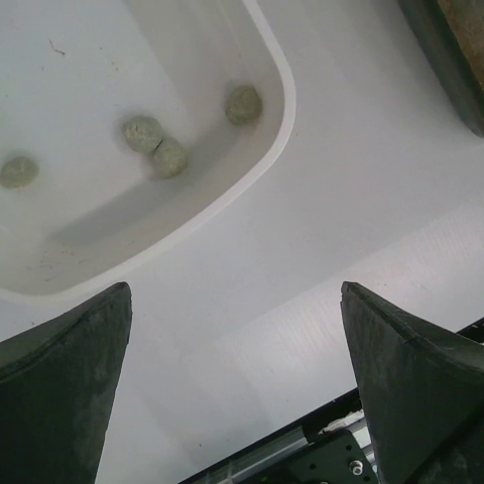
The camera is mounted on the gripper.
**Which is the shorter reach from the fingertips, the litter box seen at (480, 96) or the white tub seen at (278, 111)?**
The white tub

